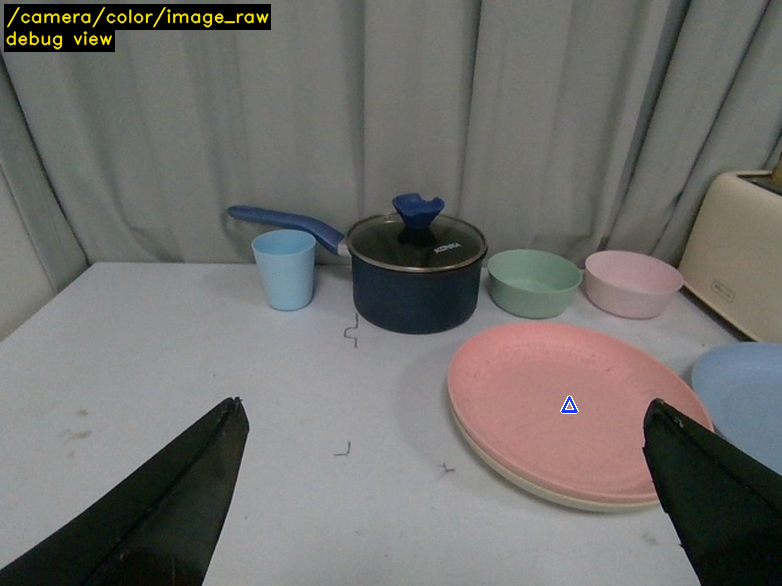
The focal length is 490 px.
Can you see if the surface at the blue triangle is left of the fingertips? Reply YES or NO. NO
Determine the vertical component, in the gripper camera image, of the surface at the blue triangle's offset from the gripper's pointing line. 248 mm down
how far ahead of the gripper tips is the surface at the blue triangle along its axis 273 mm
